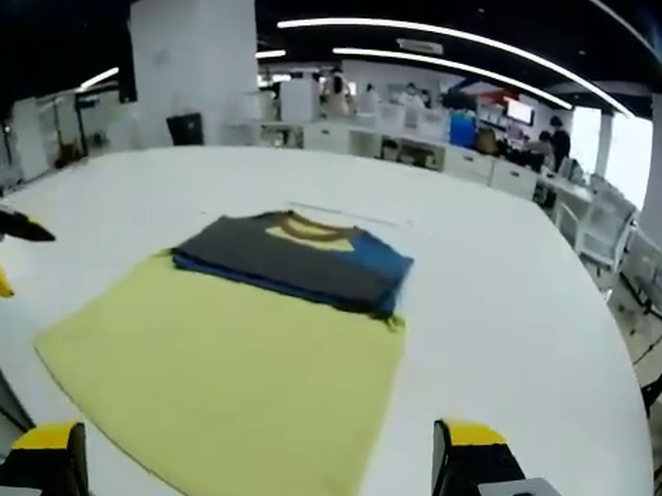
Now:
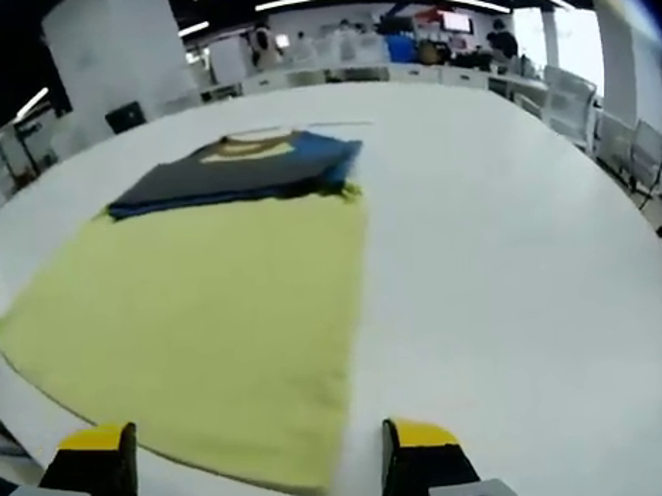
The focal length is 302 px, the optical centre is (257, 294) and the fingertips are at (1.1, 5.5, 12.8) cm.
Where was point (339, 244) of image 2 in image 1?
[375, 376]
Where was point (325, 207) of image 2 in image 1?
[370, 332]
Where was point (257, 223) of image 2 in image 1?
[308, 326]
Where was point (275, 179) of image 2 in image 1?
[336, 288]
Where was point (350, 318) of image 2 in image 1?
[370, 444]
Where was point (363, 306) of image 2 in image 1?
[381, 436]
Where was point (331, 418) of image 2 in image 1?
out of view
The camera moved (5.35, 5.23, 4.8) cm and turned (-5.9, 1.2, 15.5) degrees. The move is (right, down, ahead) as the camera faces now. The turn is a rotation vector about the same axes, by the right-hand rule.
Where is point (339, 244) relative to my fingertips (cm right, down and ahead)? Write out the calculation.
Same point in image 1: (375, 376)
Lens distortion: too large to triangulate
Estimated depth ≈ 20.5 cm
Right of the camera ≈ 5.8 cm
Down from the camera ≈ -3.6 cm
From the fingertips = (right, down, depth) − fingertips = (5.8, -3.6, 20.5) − (1.1, 5.5, 12.8) = (4.7, -9.1, 7.7) cm
Between the fingers? no
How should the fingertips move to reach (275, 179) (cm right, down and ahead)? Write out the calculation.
Same point in image 1: (336, 288)
Lens distortion: too large to triangulate
Estimated depth ≈ 29.6 cm
Right of the camera ≈ 1.9 cm
Down from the camera ≈ -12.0 cm
From the fingertips = (right, down, depth) − fingertips = (1.9, -12.0, 29.6) − (1.1, 5.5, 12.8) = (0.8, -17.5, 16.8) cm
Between the fingers? no
